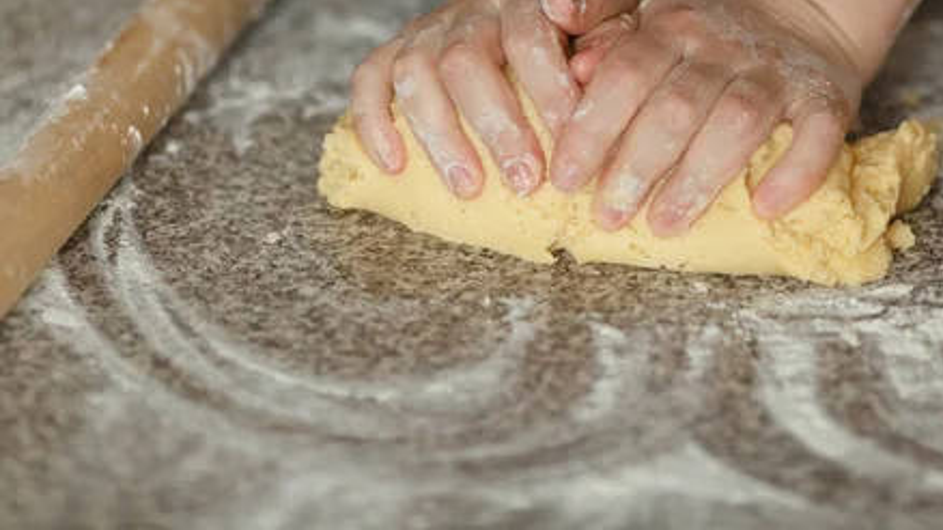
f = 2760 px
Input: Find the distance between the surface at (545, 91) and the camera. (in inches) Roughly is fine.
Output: 42
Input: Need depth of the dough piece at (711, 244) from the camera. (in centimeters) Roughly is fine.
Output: 103
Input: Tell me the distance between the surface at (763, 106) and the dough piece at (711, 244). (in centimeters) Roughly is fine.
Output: 6
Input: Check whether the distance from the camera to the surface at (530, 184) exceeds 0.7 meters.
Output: Yep
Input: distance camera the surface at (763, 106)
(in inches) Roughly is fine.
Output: 41
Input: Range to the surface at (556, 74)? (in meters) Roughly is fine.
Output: 1.06
